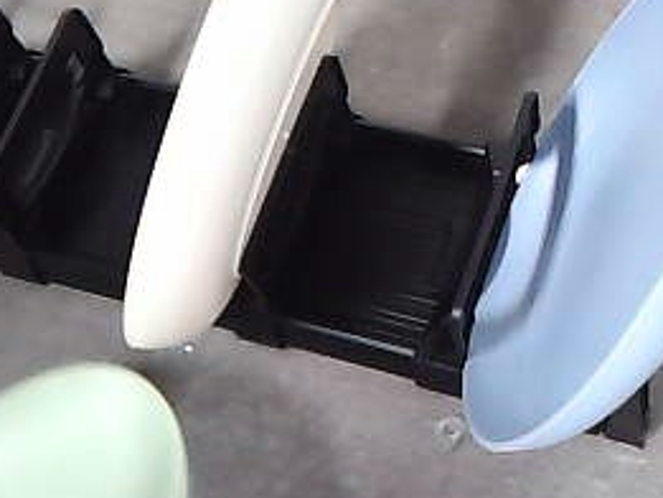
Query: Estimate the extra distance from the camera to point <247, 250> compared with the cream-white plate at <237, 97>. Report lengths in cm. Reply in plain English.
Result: With the cream-white plate at <237, 97> set to zero depth, point <247, 250> sits at 8.7 cm.
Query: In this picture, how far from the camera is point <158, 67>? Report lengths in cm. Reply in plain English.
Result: Point <158, 67> lies at roughly 60.5 cm from the camera.
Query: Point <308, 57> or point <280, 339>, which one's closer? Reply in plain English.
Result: In the depth comparison of point <280, 339> and point <308, 57>, the closer one is point <308, 57>.
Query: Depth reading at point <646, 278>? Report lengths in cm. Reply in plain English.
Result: Looking through the camera, point <646, 278> is about 33.7 cm away.
